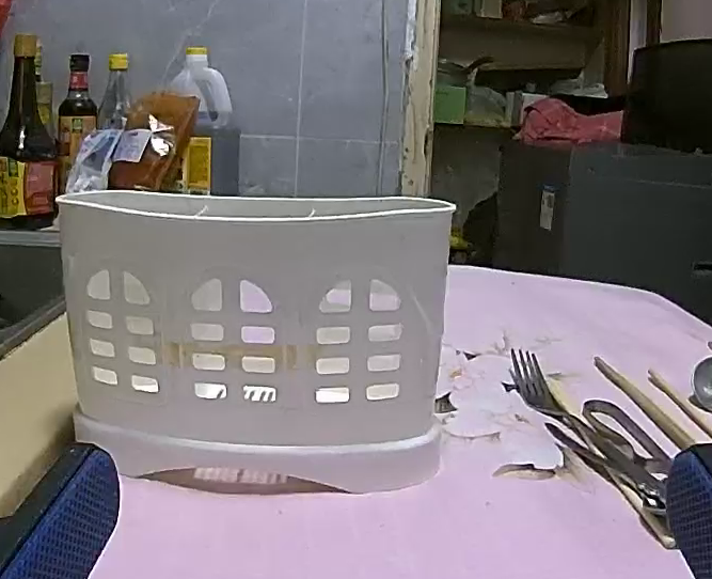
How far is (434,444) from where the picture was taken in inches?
12.24

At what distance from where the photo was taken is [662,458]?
0.318 meters

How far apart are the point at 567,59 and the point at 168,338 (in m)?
2.202

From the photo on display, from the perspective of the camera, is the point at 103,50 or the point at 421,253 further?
the point at 103,50

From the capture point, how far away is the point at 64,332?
45.7 centimetres

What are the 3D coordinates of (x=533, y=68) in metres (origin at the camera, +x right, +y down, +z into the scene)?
(0.617, -0.769, 2.146)

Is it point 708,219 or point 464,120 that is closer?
point 708,219

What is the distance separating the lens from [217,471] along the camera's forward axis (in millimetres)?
303

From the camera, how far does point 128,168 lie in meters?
0.845

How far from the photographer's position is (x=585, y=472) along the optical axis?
31.0cm

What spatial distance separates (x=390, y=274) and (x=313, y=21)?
30.24 inches

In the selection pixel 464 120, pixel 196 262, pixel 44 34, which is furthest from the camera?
pixel 464 120

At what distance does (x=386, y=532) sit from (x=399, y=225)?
12.8 centimetres

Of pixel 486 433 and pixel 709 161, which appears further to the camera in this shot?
pixel 709 161

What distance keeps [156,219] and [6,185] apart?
0.656 metres

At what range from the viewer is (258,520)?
0.865ft

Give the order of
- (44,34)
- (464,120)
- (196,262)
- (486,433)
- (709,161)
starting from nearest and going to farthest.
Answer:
(196,262) → (486,433) → (44,34) → (709,161) → (464,120)

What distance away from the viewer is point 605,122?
184.4 cm

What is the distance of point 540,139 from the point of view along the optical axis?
1.936 m

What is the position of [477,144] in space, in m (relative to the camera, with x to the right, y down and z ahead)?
(0.418, -0.498, 2.198)

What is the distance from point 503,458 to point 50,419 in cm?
24.3

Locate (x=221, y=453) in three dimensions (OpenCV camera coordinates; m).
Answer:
(-0.061, 0.074, 0.285)

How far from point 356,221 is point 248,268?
4.8 centimetres
